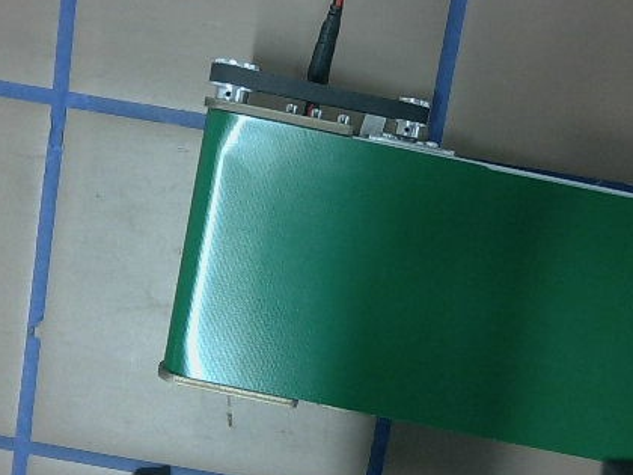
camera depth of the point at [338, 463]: 0.473 m
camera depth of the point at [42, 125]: 0.446 m
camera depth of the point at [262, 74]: 0.369 m
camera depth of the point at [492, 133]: 0.433 m
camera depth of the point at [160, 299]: 0.461 m
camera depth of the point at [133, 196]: 0.450 m
